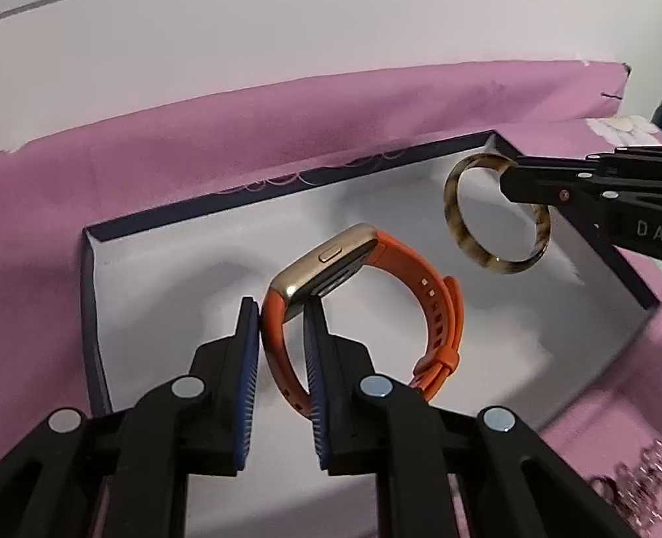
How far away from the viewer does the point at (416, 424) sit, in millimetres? Maybe 69 millimetres.
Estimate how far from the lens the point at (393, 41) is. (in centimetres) I'd estimate 30.0 centimetres.
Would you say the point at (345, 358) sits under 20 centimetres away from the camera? Yes
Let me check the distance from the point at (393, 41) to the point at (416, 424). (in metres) approx 0.319 metres
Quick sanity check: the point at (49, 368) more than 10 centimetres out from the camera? Yes
